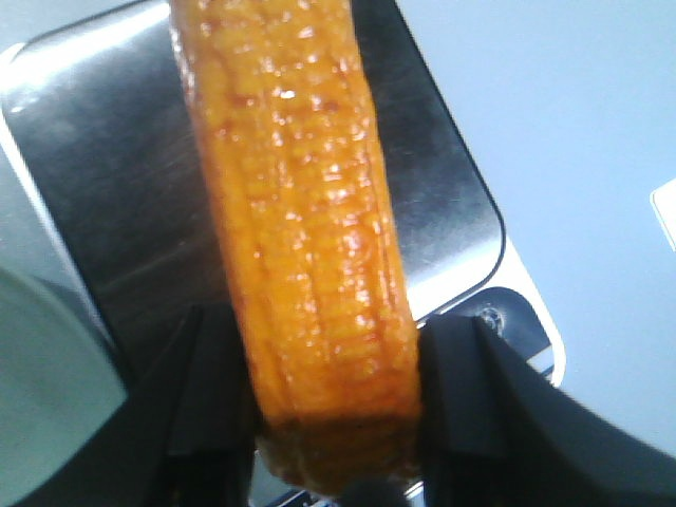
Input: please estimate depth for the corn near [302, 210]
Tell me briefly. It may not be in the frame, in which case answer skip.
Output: Seen from the camera, the corn near [302, 210] lies at a depth of 9.1 cm.
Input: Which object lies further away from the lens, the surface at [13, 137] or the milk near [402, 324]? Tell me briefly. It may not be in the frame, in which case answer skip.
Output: skip
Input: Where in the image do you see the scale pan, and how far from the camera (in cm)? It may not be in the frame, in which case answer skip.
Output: [116, 180], 16.2 cm
